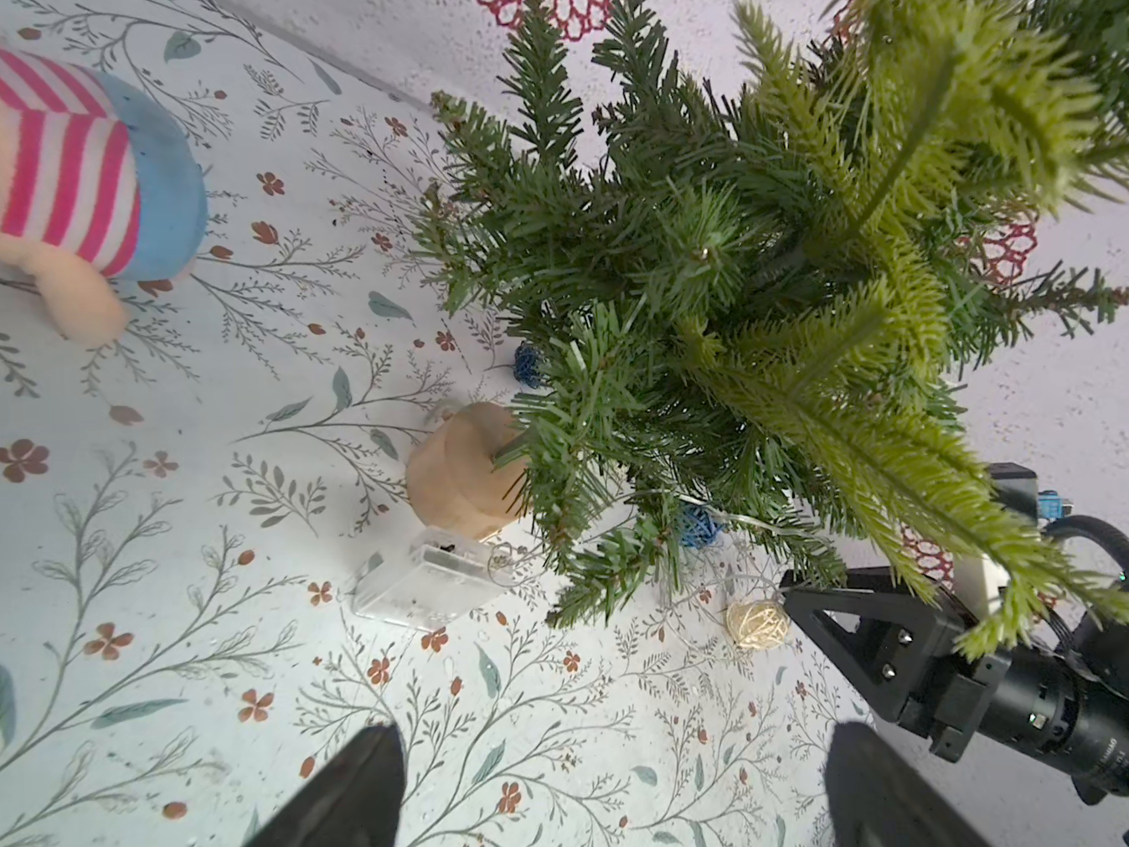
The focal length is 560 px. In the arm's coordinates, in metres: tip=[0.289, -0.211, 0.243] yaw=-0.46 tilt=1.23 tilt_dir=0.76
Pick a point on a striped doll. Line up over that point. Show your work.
Striped doll: at (28, 163)
Spot straight below the gripper: (228, 816)
Gap right in the image ≈ -0.158 m
Gap up in the image ≈ 0.193 m
Image right, in the arm's axes = (cos(yaw), sin(yaw)) = (cos(-0.46), sin(-0.46)) = (0.896, -0.444)
Image up, in the arm's axes = (-sin(yaw), cos(yaw)) = (0.444, 0.896)
Move = gap right × image right + gap up × image up = -0.158 × (0.896, -0.444) + 0.193 × (0.444, 0.896) = (-0.056, 0.243) m
New position = tip + move = (0.289, -0.211) + (-0.056, 0.243) = (0.233, 0.032) m
Length of the move = √((-0.056)² + 0.243²) = 0.249 m
Already lined up (within 0.02 m)? 0.249 ≥ 0.02, so no
